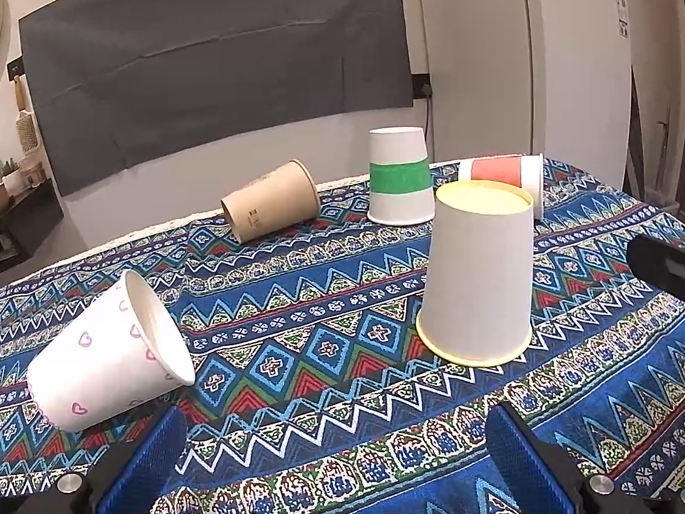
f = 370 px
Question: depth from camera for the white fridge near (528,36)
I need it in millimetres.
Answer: 627 millimetres

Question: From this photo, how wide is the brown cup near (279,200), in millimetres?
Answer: 56 millimetres

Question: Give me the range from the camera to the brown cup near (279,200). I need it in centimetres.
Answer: 35.3 centimetres

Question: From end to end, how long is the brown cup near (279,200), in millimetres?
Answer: 92 millimetres

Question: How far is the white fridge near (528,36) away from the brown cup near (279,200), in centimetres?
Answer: 79.5 centimetres

